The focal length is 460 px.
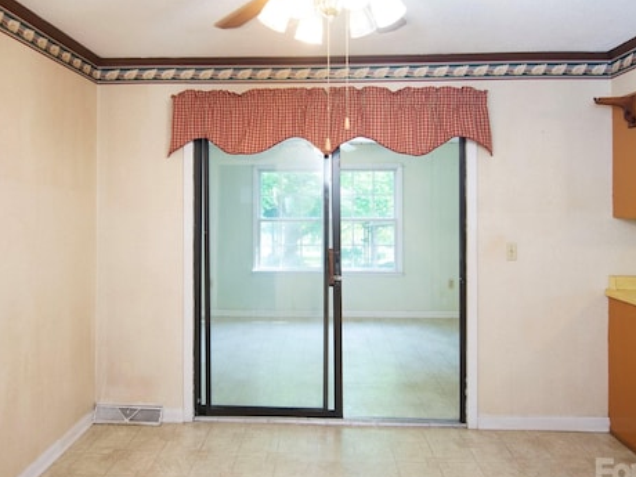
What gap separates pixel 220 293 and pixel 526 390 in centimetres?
211

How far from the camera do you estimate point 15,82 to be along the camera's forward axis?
2.21m

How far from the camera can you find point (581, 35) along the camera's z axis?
265 centimetres

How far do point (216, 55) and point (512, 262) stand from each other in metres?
2.36

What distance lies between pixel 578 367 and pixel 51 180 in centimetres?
345

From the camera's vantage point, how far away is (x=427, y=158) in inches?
137

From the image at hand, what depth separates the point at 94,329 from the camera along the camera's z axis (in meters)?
3.12

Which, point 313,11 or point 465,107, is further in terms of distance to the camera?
point 465,107

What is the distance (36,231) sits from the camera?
244cm

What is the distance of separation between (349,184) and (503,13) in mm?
1865

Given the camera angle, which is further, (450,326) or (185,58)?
(450,326)

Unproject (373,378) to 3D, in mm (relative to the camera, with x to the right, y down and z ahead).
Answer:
(448, 1132, 3895)

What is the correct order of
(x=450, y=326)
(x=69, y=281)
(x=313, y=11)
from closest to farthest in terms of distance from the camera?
(x=313, y=11), (x=69, y=281), (x=450, y=326)

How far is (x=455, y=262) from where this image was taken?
3.26m

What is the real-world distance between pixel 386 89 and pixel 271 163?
2.99ft

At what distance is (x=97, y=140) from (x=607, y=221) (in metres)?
3.42

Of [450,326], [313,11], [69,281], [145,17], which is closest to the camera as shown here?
[313,11]

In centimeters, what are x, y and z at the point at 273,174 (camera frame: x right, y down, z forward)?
(-31, -44, 315)

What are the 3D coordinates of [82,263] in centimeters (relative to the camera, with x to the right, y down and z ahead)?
(-153, 16, 293)

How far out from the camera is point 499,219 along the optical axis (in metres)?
3.10

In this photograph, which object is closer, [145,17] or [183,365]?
[145,17]

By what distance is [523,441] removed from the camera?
3.01 m

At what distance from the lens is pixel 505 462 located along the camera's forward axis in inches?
109
